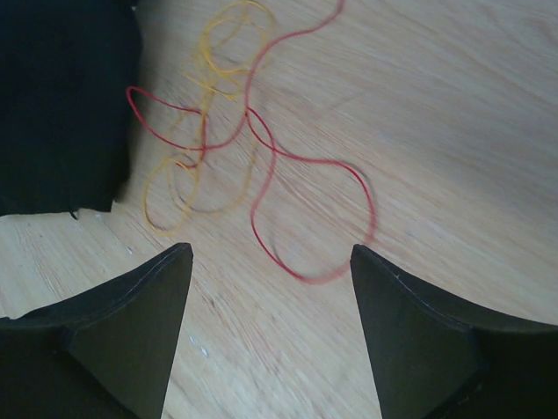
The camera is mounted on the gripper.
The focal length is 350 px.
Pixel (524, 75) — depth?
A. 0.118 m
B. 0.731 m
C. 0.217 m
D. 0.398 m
C
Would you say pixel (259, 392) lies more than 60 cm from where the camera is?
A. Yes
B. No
B
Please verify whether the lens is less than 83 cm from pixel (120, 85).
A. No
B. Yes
B
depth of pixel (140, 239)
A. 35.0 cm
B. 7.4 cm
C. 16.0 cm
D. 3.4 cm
A
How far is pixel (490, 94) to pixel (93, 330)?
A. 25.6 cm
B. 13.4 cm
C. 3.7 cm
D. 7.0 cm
A
